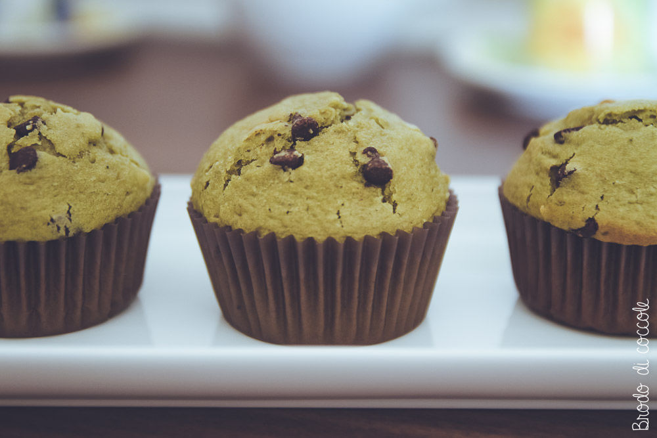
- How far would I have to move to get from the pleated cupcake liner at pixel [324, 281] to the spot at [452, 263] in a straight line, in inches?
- 2.4 inches.
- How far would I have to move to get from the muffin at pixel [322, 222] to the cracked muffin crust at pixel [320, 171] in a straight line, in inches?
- 0.5 inches.
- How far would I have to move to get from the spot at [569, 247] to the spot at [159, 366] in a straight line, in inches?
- 4.4 inches.
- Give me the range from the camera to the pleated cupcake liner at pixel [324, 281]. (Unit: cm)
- 25.7 centimeters.
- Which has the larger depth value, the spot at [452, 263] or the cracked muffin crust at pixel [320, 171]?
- The spot at [452, 263].
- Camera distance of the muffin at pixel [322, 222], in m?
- 0.252 meters.
